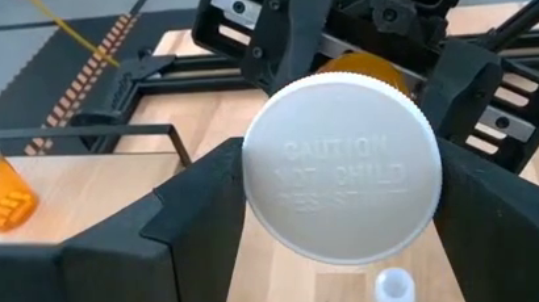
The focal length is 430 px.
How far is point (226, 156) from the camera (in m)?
0.094
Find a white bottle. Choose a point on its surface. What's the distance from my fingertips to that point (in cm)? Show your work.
Where the fingertips would meet: pixel (337, 163), depth: about 11.0 cm
White bottle: pixel (395, 282), depth: about 34.1 cm
Forward = object depth - fingertip depth = 34.1 - 11.0 = 23.1 cm
Right of the fingertips: about 6.8 cm
Down from the fingertips: about 13.7 cm
Total distance = sqrt(forward^2 + right^2 + down^2) = sqrt(23.1^2 + 6.8^2 + 13.7^2) = 27.7 cm
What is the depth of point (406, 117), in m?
0.087
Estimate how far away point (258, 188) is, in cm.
9.6
